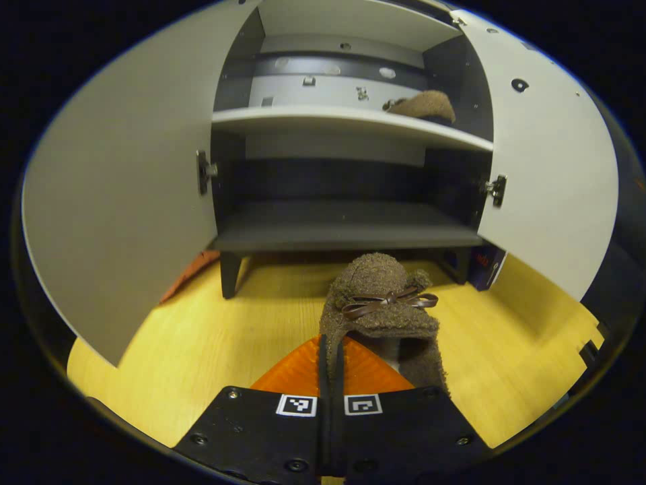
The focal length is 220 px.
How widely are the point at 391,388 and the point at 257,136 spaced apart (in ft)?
1.803

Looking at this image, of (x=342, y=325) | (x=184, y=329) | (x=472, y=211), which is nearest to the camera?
(x=342, y=325)

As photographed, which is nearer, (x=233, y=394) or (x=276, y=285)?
(x=233, y=394)

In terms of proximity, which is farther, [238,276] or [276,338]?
[238,276]

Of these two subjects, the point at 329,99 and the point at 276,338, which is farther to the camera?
the point at 329,99

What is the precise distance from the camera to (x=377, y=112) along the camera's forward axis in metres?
0.235

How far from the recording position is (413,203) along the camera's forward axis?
535mm

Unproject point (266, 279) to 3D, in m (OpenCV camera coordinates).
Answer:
(-0.103, 0.076, 0.373)

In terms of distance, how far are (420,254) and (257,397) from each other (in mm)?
491

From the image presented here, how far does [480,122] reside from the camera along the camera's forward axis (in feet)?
0.902

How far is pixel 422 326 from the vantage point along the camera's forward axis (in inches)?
4.67

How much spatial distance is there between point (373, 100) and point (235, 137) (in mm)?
361

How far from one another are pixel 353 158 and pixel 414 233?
30.2 cm

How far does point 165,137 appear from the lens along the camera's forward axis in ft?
0.414

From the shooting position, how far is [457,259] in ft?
1.121

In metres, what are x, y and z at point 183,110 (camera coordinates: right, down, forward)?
(-0.135, -0.144, 0.134)

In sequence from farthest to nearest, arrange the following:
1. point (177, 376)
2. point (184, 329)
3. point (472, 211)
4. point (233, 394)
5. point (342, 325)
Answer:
point (472, 211) > point (184, 329) > point (177, 376) > point (342, 325) > point (233, 394)

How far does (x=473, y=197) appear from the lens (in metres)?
0.330

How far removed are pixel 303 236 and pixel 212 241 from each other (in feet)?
0.401

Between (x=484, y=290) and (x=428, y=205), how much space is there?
0.937ft

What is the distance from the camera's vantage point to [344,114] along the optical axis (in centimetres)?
23.3

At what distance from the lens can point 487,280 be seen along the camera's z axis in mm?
313

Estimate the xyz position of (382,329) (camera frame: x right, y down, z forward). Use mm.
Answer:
(37, 63, 122)
